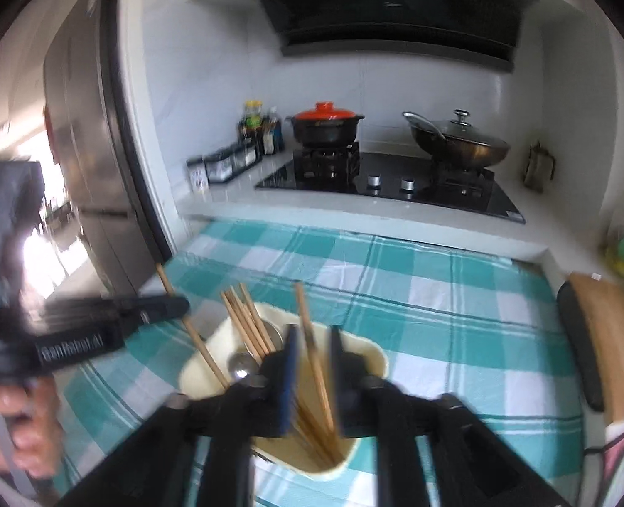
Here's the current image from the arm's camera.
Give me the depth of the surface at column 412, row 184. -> 60.5 cm
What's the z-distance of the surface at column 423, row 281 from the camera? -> 44.3 cm
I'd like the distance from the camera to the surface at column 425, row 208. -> 55.4 cm
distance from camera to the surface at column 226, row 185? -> 77.5 cm
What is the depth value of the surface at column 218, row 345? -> 23.0 cm
